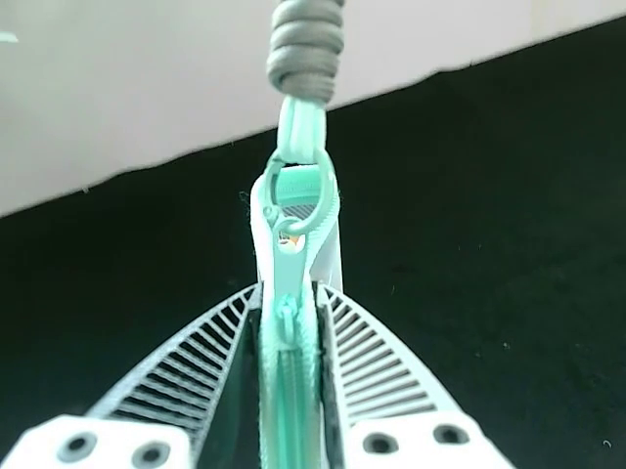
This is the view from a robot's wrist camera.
Q1. Point [28, 256] is less than 10 inches from camera, true? (Y/N)
A1. N.

Q2. what is distance of point [621, 159] to the camera
A2. 14.8 inches.

Q3. How far away from the viewer does the matte black tabletop at [508, 244] sit?
A3. 13.6 inches.

Q4. Please tell me the depth of point [565, 229] as seen from the camera.
A4. 13.7 inches.

Q5. Looking at this photo, what's the depth of point [167, 452]?
A5. 2.8 inches.

Q6. Distance of point [518, 82] from camera < 12 inches? (Y/N)
A6. N.

Q7. Depth to point [565, 445], please.
A7. 11.0 inches.

Q8. If I'm looking through this camera, how far away is point [396, 151]?
A8. 15.4 inches.

